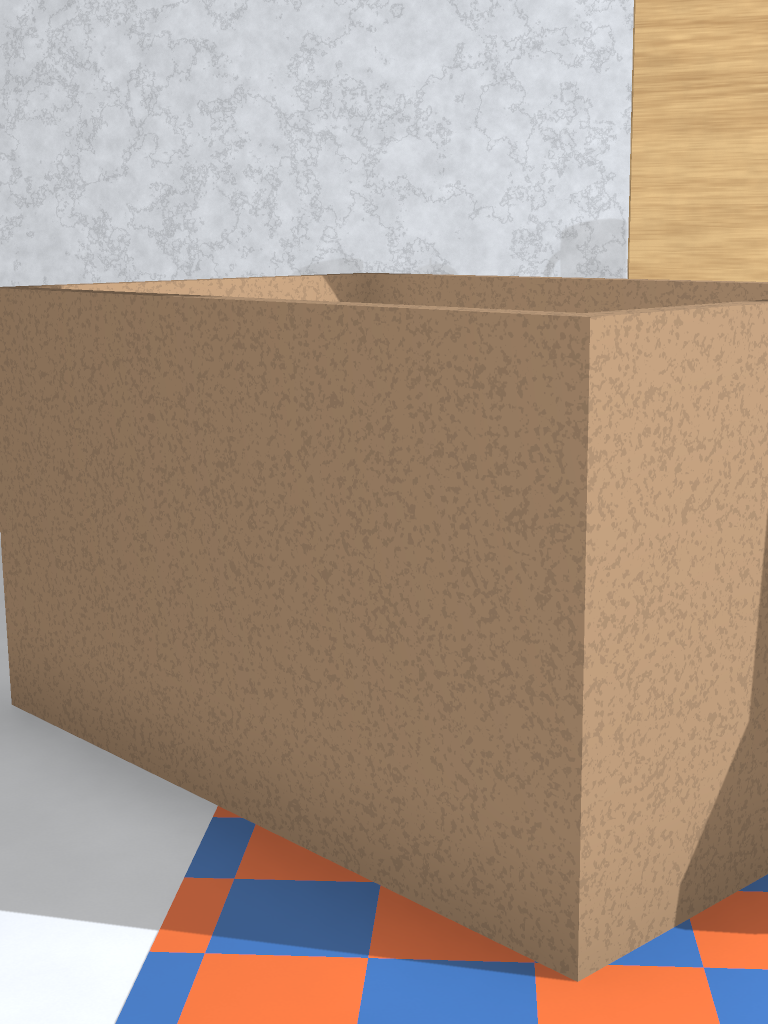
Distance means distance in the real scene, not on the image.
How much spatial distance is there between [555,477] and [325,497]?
0.291ft

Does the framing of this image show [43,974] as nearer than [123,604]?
Yes

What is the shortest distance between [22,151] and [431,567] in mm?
3952

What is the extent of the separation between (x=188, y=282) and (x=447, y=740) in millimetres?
282

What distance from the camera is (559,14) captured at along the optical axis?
11.350 ft

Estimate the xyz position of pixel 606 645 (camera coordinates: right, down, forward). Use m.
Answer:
(0.055, 0.033, 0.349)

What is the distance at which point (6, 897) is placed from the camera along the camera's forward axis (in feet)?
1.348

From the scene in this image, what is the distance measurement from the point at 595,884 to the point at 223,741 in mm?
152

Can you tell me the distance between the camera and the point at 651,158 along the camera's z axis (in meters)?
1.827

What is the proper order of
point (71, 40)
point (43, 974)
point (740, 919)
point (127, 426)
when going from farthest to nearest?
point (71, 40) → point (127, 426) → point (740, 919) → point (43, 974)

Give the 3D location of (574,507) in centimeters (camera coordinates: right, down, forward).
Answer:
(4.6, -0.1, 33.9)

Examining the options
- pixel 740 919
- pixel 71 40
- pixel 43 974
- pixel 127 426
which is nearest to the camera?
pixel 43 974

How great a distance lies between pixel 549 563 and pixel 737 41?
1.593 meters

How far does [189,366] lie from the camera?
17.68 inches

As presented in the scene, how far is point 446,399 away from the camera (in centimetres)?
36.6

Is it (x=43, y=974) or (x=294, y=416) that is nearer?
(x=43, y=974)

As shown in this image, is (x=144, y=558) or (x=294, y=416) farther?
(x=144, y=558)

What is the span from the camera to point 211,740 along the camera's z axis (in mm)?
471

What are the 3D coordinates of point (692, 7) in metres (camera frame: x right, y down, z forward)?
(0.391, -0.640, 1.775)

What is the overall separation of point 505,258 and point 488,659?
333.9 centimetres

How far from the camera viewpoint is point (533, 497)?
1.142 feet

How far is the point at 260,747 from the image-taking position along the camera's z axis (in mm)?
450

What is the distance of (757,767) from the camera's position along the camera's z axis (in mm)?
407
